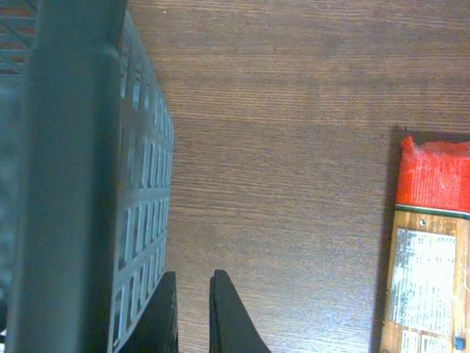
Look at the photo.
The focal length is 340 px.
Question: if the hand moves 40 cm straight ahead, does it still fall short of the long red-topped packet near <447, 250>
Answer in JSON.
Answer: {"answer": false}

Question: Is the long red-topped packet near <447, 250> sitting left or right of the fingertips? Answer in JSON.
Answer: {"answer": "right"}

